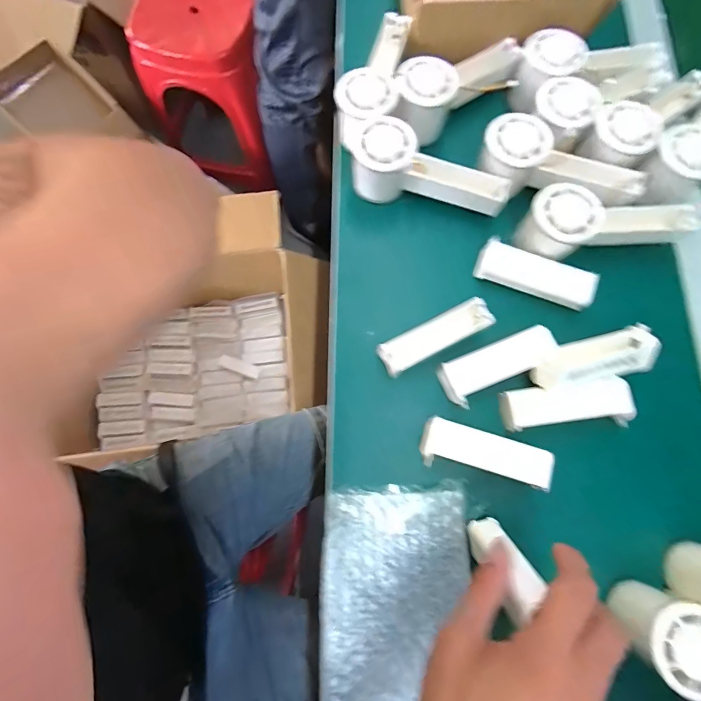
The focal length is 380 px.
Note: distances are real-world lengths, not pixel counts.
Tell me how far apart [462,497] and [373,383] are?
0.129m

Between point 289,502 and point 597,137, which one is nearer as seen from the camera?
point 597,137

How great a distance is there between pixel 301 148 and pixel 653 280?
82.6 centimetres

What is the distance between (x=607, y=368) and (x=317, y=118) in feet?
2.620

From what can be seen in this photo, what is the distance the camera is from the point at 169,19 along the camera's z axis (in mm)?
792

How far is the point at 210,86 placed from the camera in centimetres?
87.6

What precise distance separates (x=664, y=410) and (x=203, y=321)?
87.9 centimetres

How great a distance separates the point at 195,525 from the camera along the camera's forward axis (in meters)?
0.489

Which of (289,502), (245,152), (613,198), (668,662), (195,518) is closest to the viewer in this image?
(668,662)

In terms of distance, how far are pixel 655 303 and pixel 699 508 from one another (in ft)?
0.624

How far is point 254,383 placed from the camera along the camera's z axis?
900 millimetres

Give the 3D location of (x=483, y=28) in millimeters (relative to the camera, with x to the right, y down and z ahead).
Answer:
(140, -338, 397)

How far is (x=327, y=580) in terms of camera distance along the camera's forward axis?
313 millimetres

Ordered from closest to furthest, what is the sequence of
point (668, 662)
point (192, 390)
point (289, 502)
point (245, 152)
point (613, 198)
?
point (668, 662) → point (613, 198) → point (289, 502) → point (192, 390) → point (245, 152)

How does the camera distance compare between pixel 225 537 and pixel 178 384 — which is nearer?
pixel 225 537

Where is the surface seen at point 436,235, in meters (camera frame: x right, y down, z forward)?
(0.092, -0.123, 0.403)

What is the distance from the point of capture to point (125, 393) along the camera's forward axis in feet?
2.909

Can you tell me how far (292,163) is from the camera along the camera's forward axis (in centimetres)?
98.8

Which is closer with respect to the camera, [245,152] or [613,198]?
[613,198]

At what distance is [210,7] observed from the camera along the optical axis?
878 mm

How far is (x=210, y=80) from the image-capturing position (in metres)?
0.863

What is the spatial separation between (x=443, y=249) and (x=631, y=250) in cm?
18.4

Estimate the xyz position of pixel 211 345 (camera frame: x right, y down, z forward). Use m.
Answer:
(-0.339, -0.012, 0.919)
